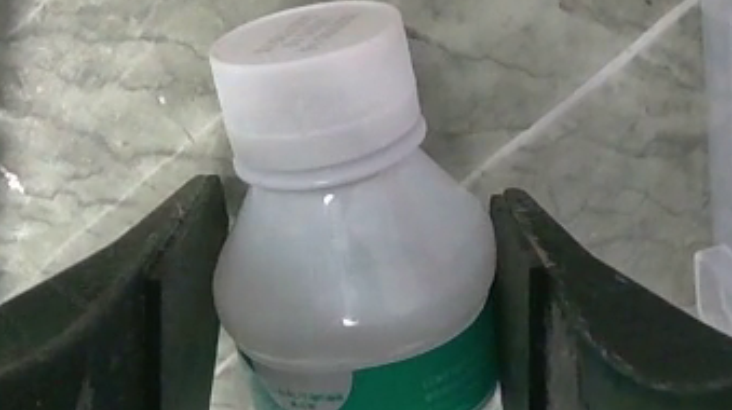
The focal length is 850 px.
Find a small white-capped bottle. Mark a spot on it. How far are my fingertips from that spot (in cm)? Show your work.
Where the fingertips would meet: pixel (380, 193), depth ≈ 14.9 cm
Small white-capped bottle: pixel (361, 260), depth ≈ 12.0 cm
Forward = object depth - fingertip depth = 12.0 - 14.9 = -2.9 cm
Right of the fingertips ≈ -0.2 cm
Down from the fingertips ≈ 0.6 cm
Total distance = √(forward² + right² + down²) = √((-2.9)² + (-0.2)² + 0.6²) = 3.0 cm
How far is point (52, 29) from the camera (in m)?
0.14
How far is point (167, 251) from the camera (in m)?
0.11
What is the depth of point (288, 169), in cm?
12.0
